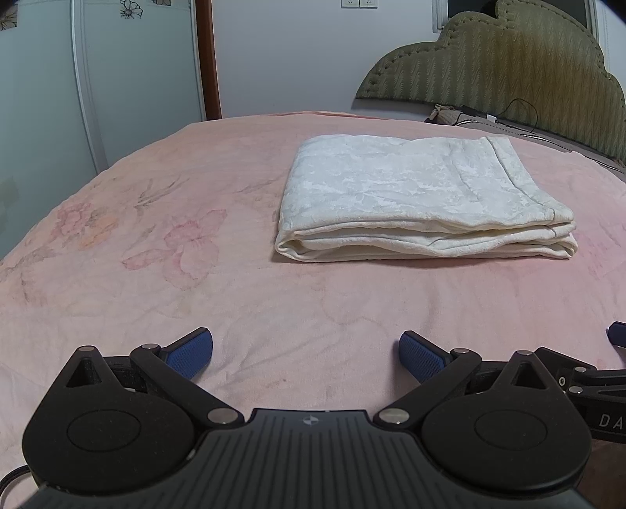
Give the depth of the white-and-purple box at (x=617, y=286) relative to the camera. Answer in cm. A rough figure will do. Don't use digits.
White-and-purple box not found
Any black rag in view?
No
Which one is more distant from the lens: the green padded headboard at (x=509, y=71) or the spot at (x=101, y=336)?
The green padded headboard at (x=509, y=71)
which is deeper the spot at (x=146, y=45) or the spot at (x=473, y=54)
The spot at (x=473, y=54)
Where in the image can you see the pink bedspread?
(x=157, y=274)
